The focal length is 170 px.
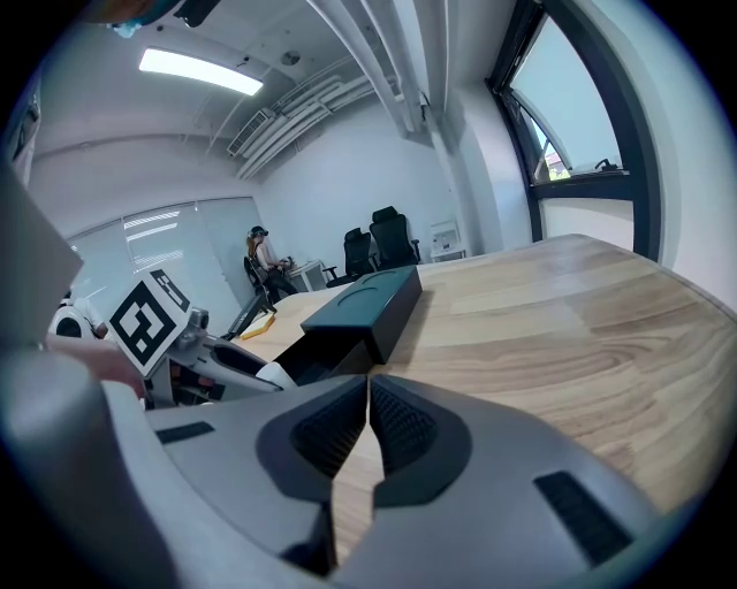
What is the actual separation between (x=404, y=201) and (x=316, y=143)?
67.34 inches

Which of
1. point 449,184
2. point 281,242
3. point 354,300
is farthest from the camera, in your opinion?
point 281,242

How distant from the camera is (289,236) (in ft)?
9.71

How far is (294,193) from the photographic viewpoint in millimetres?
2608

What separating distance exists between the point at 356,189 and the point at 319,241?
104.1 centimetres

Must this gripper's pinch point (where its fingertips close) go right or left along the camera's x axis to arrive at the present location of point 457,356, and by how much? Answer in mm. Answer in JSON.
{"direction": "right", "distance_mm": 119}

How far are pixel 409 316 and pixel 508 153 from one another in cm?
146.7

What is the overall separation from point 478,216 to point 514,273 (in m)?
1.82

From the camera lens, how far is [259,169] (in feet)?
8.58

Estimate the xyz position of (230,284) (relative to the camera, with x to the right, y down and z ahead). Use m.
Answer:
(-2.118, -0.099, 2.260)

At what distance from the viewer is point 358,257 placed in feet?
7.99

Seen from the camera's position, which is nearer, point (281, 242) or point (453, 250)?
point (453, 250)

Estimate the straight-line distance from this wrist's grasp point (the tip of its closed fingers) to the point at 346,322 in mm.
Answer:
136

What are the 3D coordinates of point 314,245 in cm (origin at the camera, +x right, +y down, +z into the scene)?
(-93.7, -78.8, 288.2)

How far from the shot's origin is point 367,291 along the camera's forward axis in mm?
337

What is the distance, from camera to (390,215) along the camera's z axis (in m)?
2.26

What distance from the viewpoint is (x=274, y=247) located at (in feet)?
10.37

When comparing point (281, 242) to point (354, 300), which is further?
point (281, 242)

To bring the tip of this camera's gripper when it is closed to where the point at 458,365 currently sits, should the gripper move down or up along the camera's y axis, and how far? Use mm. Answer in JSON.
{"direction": "down", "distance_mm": 35}

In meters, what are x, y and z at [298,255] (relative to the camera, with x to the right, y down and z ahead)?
(-1.304, -0.654, 3.066)

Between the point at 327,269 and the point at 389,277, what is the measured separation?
2.15 m

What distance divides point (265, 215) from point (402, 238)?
2.59 metres

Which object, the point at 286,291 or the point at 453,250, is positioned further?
the point at 286,291

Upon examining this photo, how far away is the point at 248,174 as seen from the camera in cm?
230.7

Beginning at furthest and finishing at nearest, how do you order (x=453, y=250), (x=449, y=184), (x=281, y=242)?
1. (x=281, y=242)
2. (x=453, y=250)
3. (x=449, y=184)

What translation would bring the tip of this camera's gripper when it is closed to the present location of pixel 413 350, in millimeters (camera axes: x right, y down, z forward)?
(71, 32, 133)

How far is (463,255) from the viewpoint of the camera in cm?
187.8
